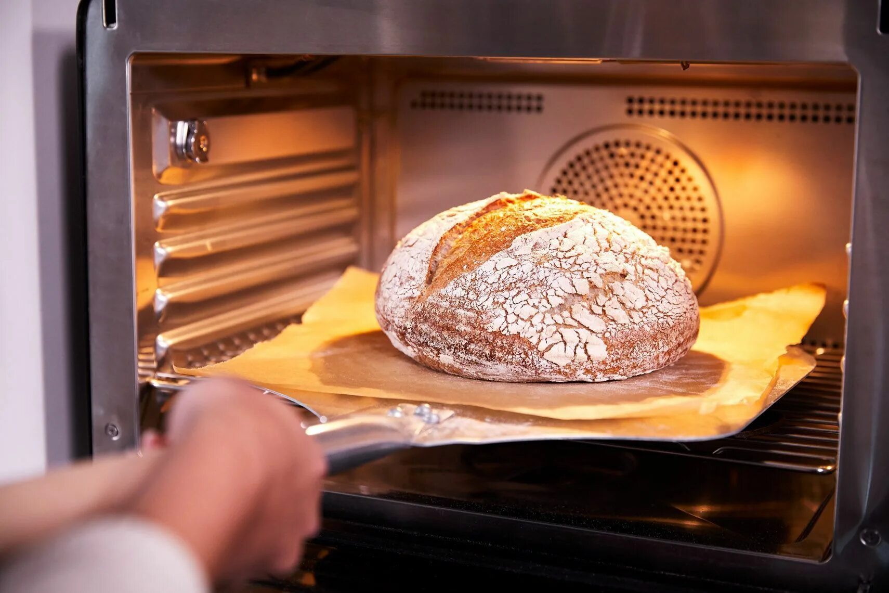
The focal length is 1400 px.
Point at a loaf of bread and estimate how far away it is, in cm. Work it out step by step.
Position in the image: (536, 293)
Opposite edges: (379, 284), (696, 306)
Span in the image = √((696 - 379)² + (306 - 284)²) = 318 px
Real span ≈ 20.1 cm
Depth = focal length × real span / span in the image = 1400 × 20.1 / 318 = 88.5 cm
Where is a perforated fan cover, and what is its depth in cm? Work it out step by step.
Position in the image: (644, 189)
Opposite edges: (568, 143), (721, 239)
Span in the image = √((721 - 568)² + (239 - 143)²) = 181 px
Real span ≈ 13.2 cm
Depth = focal length × real span / span in the image = 1400 × 13.2 / 181 = 102.1 cm
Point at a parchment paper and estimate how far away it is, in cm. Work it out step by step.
Position in the image: (662, 392)
Opposite edges: (177, 370), (812, 365)
Span in the image = √((812 - 177)² + (370 - 365)²) = 635 px
Real span ≈ 42.0 cm
Depth = focal length × real span / span in the image = 1400 × 42.0 / 635 = 92.6 cm
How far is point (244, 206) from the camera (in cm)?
98.4
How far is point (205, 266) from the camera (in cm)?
95.1
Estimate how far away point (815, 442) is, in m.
0.85
